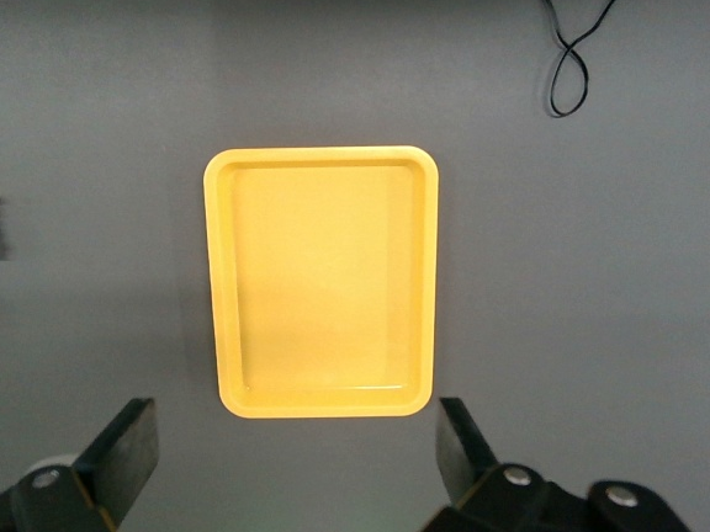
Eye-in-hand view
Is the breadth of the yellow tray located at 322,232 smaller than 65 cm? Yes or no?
Yes
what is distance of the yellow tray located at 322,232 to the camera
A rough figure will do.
58 cm
